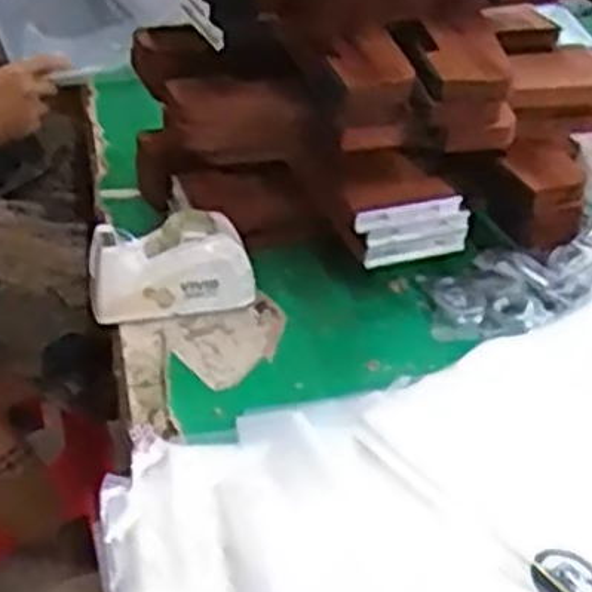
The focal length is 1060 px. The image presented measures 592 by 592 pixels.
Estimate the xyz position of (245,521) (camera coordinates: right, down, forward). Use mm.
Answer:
(-27, 120, 569)

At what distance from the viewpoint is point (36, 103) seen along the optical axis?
3.624 ft

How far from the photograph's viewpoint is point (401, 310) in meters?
0.785

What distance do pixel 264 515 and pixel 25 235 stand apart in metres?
0.583

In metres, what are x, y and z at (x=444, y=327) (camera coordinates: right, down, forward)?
(0.106, 0.022, 0.768)

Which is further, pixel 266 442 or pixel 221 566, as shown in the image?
pixel 266 442

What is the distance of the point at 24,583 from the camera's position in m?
1.327

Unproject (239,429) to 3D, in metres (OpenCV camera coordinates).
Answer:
(-0.035, 0.082, 0.655)

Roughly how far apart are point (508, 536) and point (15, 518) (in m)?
0.893

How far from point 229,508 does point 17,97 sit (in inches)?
25.51

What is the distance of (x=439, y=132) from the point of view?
0.700m

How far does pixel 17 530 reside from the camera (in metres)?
1.314

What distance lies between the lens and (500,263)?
0.802 metres

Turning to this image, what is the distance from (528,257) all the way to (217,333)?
0.786 ft

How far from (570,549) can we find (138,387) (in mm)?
296

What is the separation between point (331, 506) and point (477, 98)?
0.288 meters

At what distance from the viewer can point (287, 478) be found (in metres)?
0.596

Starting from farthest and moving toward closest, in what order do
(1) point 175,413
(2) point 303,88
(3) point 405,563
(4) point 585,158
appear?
(4) point 585,158 > (2) point 303,88 > (1) point 175,413 > (3) point 405,563

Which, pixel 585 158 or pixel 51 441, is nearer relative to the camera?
pixel 585 158

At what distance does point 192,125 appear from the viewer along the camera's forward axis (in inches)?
31.16

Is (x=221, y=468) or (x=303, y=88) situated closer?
(x=221, y=468)

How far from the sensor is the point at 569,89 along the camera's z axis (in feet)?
2.640

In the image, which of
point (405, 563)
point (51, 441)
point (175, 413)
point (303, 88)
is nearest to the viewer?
point (405, 563)
